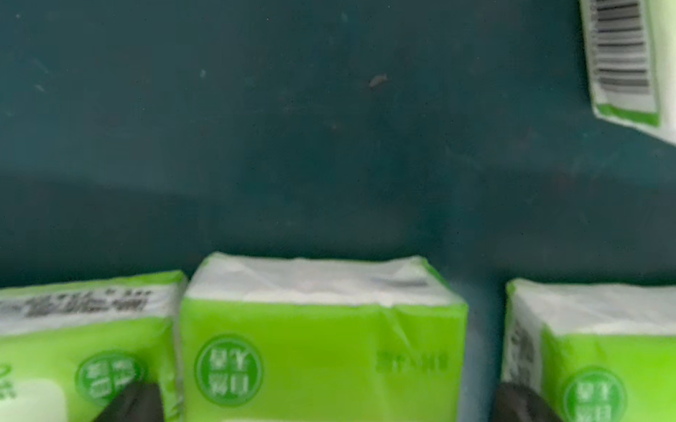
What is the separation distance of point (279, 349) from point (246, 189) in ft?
0.114

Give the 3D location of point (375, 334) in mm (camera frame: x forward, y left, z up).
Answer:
(90, -7, -20)

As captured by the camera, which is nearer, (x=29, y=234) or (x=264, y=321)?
(x=264, y=321)

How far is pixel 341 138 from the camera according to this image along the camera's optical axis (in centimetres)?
10.6

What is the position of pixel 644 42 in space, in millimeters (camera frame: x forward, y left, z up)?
(86, -56, 29)

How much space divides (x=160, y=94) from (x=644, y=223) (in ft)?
0.372

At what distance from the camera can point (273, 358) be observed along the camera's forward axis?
0.090 metres

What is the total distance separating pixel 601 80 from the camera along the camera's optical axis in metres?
0.101

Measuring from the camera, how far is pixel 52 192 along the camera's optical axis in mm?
107

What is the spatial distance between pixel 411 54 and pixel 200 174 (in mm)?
53

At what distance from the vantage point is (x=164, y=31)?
0.098 metres

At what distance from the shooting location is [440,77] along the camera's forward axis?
0.340ft

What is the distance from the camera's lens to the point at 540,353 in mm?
102

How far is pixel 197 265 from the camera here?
0.113 meters

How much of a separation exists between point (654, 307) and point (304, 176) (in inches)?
3.10

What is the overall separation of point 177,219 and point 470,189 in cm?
6.6

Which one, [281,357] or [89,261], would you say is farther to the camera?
[89,261]

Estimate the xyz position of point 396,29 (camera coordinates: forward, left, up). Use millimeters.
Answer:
(100, -12, 37)

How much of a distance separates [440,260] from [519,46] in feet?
0.159

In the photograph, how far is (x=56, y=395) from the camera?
0.091m
